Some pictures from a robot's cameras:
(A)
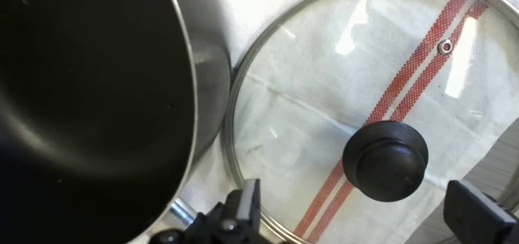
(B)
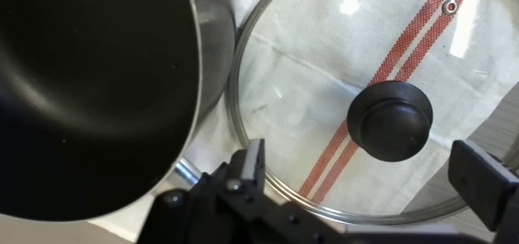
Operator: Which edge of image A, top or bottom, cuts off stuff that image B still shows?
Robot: Bottom.
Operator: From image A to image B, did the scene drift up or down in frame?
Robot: Up.
